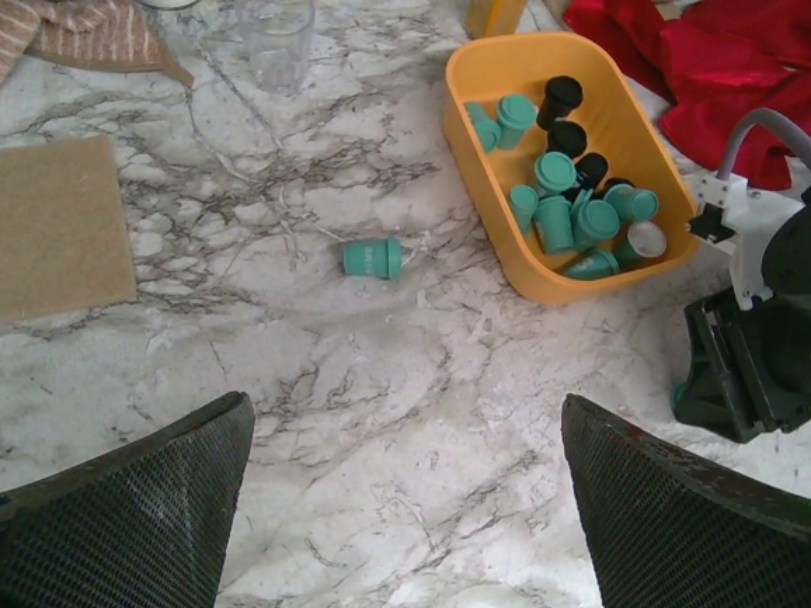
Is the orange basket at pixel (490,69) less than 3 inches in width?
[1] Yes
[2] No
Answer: 2
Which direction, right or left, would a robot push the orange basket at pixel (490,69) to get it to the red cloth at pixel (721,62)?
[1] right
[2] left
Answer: 1
